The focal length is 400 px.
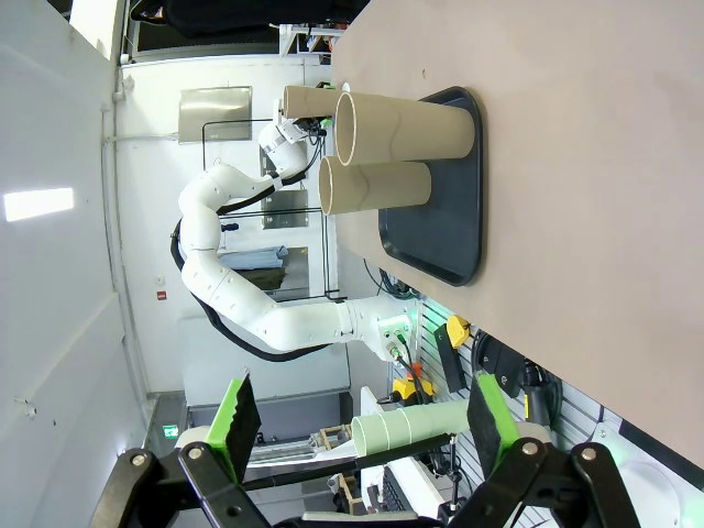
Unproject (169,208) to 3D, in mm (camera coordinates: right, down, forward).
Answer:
(-2019, -709, 4042)

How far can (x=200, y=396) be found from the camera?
173.61 inches

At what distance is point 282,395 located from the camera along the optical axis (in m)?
4.588

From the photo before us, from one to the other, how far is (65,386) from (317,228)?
2.956 m

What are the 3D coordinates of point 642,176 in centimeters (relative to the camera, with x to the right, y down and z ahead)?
(22.3, -7.4, 24.5)

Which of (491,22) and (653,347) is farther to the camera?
(491,22)

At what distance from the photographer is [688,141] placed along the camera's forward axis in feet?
0.650

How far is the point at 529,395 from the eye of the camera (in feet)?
1.782

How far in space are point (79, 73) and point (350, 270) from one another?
3.456m

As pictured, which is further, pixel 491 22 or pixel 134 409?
pixel 134 409

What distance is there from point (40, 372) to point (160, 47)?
370.0 centimetres

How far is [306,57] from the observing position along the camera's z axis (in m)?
4.068

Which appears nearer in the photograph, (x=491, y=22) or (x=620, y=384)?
(x=620, y=384)

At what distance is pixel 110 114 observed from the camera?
11.866 feet

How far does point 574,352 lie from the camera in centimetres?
33.7

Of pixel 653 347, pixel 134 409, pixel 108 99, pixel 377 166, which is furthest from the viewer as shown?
pixel 134 409

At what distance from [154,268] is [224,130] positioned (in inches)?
67.95

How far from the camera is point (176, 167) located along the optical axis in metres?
3.986

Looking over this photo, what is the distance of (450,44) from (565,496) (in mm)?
543

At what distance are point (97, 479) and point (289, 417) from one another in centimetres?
253.9

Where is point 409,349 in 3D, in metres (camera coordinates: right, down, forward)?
(0.143, 0.195, 1.008)

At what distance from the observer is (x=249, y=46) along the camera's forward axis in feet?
13.036

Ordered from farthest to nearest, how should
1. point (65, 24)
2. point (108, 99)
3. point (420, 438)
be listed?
point (108, 99)
point (65, 24)
point (420, 438)
